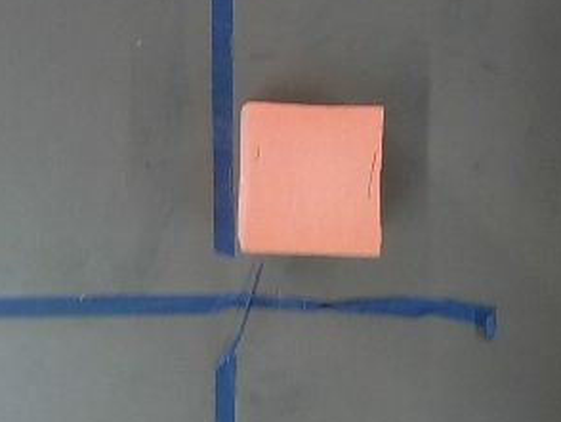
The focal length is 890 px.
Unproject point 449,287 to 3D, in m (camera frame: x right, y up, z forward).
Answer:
(0.084, -0.038, 0.441)

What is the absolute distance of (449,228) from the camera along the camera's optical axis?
43.9cm

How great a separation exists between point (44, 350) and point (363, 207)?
0.571ft

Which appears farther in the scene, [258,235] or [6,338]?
[6,338]

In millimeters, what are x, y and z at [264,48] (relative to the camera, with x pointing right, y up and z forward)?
(-8, 78, 426)

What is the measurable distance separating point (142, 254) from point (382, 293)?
12.0cm

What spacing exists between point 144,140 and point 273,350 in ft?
0.397

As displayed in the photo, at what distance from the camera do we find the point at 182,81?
425mm

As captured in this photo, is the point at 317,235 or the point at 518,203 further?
the point at 518,203

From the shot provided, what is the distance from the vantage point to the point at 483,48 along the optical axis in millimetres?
433

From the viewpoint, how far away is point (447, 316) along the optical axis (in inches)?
17.42

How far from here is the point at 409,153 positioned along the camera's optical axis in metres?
0.435

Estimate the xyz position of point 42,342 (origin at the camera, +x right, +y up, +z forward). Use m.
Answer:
(-0.116, -0.064, 0.430)

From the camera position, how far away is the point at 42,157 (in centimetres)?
42.3

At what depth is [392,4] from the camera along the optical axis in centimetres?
42.8

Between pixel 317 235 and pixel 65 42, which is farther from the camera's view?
pixel 65 42

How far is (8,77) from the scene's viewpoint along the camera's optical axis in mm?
419

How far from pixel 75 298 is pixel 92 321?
14mm

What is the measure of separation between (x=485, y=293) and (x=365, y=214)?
101 millimetres

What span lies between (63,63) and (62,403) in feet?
0.542

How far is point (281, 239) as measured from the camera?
37.7 cm
